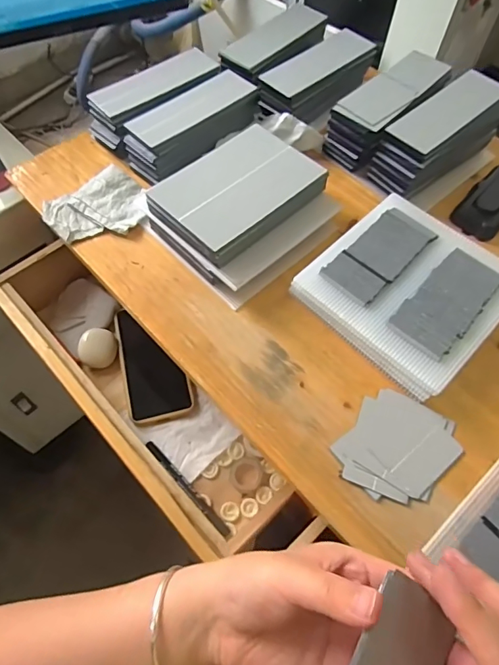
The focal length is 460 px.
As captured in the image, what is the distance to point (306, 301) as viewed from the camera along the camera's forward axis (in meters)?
0.437

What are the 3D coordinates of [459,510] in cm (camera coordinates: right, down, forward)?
(16.0, 13.6, 36.5)

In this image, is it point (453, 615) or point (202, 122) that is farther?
point (202, 122)

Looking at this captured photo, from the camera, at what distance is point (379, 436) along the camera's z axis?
39.1 centimetres

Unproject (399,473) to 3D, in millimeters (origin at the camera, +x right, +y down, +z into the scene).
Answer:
(119, 112, 376)

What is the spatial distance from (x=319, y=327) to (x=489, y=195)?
246 millimetres

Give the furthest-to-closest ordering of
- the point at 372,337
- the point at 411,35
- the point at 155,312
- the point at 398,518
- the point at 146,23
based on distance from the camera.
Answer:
the point at 146,23 > the point at 411,35 > the point at 155,312 > the point at 372,337 > the point at 398,518

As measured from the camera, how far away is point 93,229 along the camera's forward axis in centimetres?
49.4

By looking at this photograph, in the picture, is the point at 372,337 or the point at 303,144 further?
the point at 303,144

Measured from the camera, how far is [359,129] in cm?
49.8

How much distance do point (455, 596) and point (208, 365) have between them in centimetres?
26.5

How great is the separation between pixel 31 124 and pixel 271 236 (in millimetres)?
1702

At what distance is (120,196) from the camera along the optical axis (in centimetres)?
50.8

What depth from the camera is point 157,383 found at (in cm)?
61.8

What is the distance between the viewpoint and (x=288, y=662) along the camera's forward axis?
249 mm

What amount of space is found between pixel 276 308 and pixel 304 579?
264mm

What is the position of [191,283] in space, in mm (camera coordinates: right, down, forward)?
(-58, -49, 461)

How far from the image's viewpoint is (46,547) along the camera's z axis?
113.5 centimetres

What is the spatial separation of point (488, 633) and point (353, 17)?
1.865 m

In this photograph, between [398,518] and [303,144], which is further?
[303,144]

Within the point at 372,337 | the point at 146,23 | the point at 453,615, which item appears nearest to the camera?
the point at 453,615

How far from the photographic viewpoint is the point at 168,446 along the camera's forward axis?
553 millimetres

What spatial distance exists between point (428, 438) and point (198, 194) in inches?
12.02
